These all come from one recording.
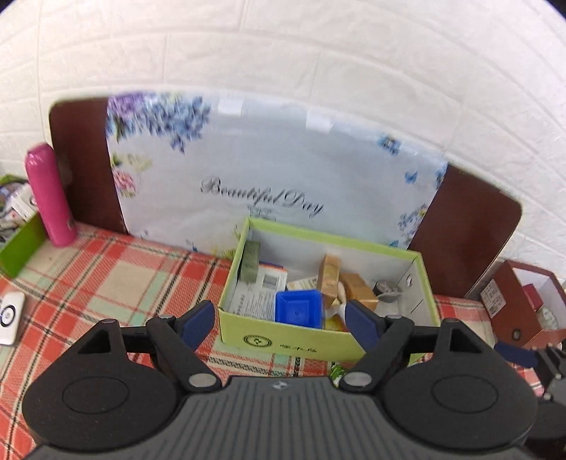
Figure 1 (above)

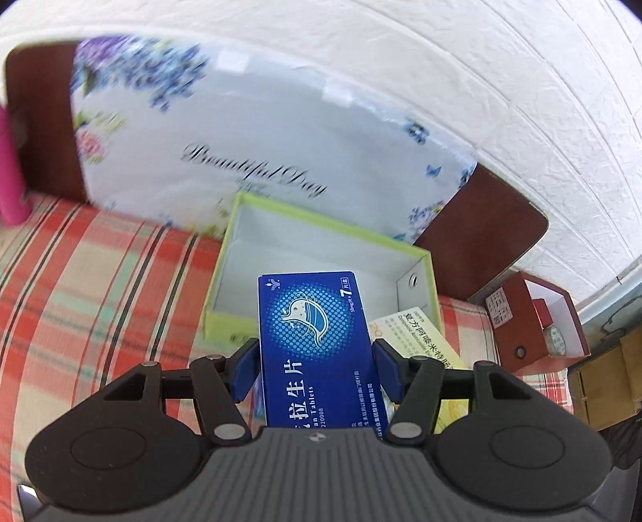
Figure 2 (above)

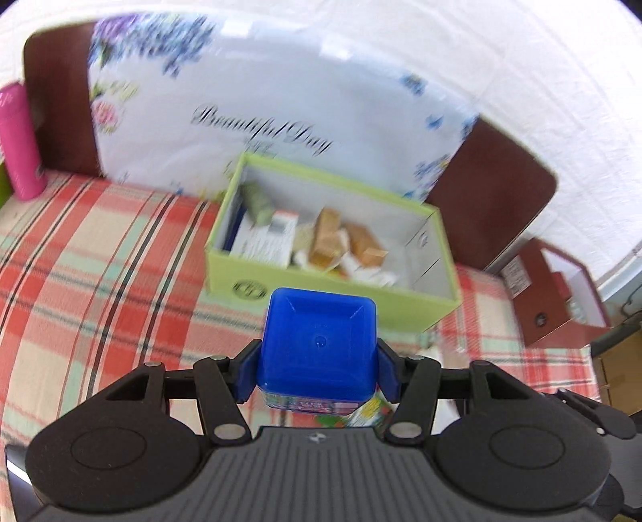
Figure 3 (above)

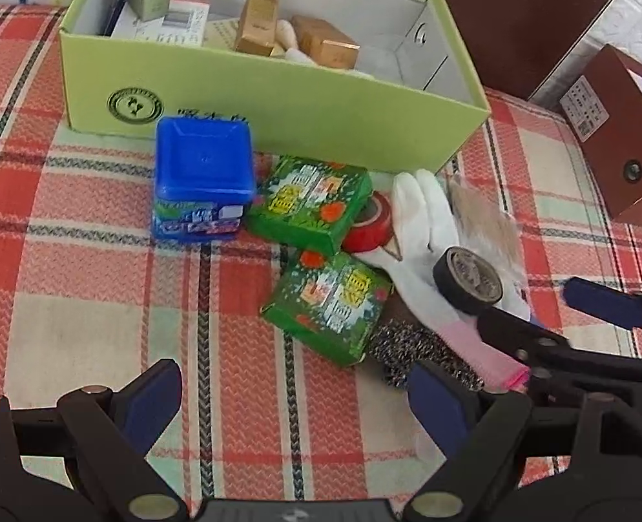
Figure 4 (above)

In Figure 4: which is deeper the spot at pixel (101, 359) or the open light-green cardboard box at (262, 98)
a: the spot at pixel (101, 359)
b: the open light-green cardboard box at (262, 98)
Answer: b
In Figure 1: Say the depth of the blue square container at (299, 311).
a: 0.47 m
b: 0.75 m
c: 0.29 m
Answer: c
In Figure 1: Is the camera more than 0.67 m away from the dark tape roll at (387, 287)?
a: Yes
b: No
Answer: b
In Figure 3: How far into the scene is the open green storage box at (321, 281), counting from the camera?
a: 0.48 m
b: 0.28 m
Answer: b
